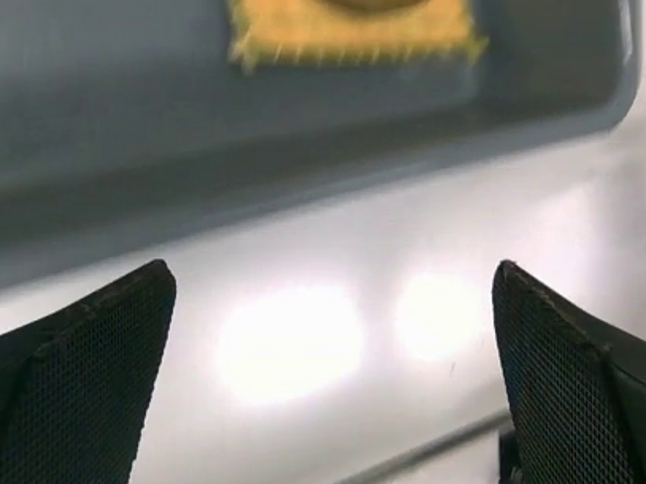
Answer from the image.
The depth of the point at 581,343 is 9.3 centimetres.
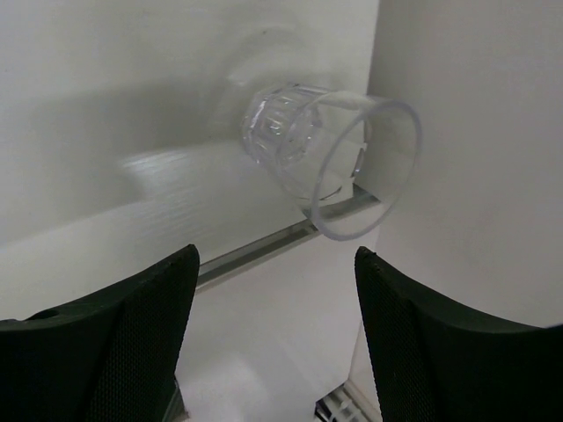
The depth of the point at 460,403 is 6.2 centimetres.
